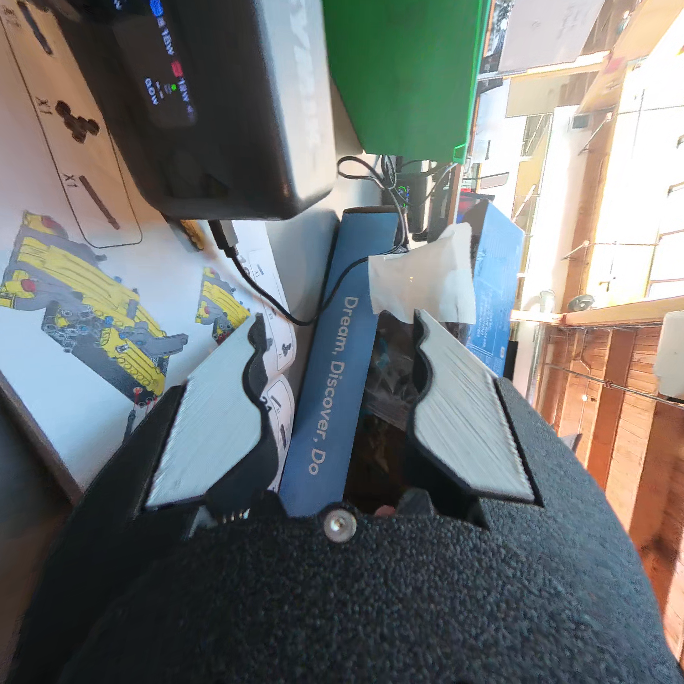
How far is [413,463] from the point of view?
7.4 cm

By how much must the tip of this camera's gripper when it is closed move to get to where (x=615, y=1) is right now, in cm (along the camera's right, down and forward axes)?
(449.5, -556.9, 455.9)

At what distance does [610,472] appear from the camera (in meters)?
4.47

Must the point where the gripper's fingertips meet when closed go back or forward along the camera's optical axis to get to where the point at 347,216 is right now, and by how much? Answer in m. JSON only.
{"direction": "forward", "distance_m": 0.112}

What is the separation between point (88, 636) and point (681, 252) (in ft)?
24.84

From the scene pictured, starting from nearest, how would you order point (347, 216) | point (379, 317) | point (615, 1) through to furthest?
point (379, 317), point (347, 216), point (615, 1)

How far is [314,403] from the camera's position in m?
0.24

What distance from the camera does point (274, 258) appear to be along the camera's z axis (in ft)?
0.61

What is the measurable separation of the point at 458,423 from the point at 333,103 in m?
0.27

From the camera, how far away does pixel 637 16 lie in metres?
4.46

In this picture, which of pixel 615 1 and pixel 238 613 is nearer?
pixel 238 613

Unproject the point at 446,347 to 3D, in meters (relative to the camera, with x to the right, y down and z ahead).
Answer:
(0.039, 0.002, 0.107)

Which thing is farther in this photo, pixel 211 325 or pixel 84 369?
pixel 211 325

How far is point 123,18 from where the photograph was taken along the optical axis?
2.80 inches

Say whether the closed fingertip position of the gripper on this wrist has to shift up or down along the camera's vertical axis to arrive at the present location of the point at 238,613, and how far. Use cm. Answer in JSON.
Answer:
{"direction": "down", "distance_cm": 5.3}

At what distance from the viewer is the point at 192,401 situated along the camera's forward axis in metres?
0.08

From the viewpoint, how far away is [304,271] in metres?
0.23

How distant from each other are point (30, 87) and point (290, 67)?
0.220ft

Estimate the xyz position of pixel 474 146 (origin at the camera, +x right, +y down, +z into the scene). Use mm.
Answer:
(1863, -2738, 4029)

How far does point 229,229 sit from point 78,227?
0.176ft

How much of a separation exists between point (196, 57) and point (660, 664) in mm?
144

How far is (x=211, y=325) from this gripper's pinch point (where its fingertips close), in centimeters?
6.4

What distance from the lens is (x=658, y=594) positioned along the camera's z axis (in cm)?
331.5

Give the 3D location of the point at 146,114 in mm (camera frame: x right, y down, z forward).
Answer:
(-57, -67, 84)

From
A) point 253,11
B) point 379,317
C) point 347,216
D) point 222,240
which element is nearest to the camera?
point 253,11

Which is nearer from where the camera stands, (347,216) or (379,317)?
(379,317)

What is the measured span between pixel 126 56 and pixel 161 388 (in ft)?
0.33
